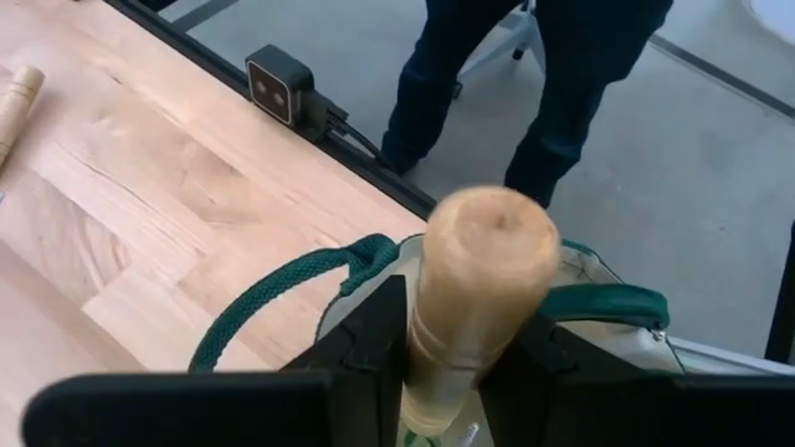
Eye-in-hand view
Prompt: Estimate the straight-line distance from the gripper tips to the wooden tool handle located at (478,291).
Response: 5.4cm

